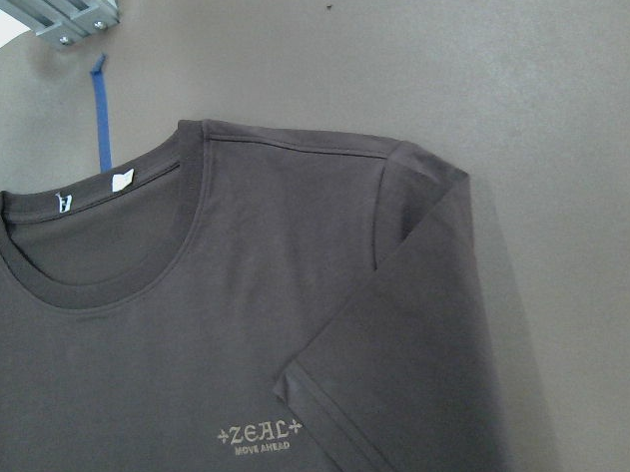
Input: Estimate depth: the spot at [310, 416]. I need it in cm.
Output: Approximately 26.5cm
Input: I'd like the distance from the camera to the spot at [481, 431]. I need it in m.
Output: Approximately 0.238m
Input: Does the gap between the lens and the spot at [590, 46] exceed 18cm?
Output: Yes
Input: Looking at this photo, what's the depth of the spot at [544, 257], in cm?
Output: Approximately 24.4cm
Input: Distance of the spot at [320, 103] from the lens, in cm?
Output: Approximately 29.7cm
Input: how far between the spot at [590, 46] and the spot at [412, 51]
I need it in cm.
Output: Approximately 9.7cm
